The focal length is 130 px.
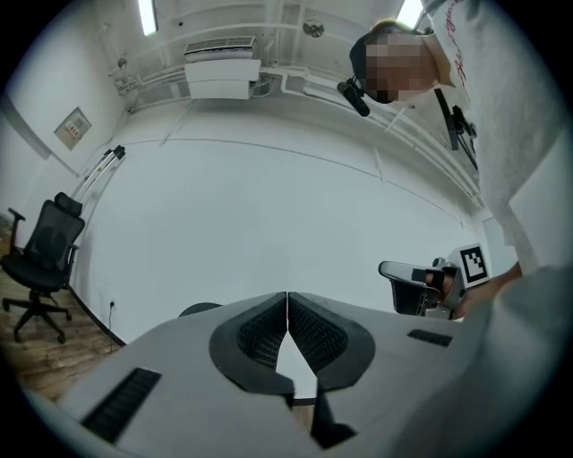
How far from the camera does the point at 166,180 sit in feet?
3.106

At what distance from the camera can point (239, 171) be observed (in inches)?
42.65

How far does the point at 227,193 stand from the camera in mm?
998

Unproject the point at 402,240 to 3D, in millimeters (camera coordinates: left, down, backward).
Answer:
(-1225, 134, -1168)

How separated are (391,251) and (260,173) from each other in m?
1.421

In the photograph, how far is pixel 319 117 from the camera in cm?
159.6

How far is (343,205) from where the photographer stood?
114.8 centimetres

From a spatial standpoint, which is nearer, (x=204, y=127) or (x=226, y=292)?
(x=226, y=292)

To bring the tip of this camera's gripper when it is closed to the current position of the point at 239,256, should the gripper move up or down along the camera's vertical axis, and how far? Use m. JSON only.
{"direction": "down", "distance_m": 0.139}

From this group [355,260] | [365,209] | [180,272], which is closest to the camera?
[180,272]

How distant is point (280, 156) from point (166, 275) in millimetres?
1369

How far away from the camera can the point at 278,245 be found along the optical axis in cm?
93.3

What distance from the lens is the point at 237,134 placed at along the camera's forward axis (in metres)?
1.233

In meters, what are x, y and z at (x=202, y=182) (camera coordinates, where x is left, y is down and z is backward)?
(0.696, -0.373, -0.993)

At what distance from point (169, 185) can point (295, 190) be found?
1104 millimetres

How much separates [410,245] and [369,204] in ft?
2.250

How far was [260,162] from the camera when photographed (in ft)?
3.770

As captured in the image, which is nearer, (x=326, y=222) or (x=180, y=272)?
(x=180, y=272)

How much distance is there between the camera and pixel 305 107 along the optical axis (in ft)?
5.338

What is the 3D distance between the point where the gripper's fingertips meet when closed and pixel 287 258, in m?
0.820

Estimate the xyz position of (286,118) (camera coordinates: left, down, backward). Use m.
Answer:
(0.004, -1.400, -1.455)

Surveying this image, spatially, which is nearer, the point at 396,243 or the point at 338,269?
the point at 338,269

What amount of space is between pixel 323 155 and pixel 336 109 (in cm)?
116.3

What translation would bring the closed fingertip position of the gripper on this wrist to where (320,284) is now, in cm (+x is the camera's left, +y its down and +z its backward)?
(-23.6, 34.6, -78.7)

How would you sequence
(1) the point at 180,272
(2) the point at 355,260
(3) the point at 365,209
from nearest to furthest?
(1) the point at 180,272 → (2) the point at 355,260 → (3) the point at 365,209

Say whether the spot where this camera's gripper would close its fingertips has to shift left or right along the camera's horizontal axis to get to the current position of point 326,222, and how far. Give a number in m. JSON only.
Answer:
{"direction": "right", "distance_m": 0.314}

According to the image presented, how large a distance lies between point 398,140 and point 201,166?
117.88 inches
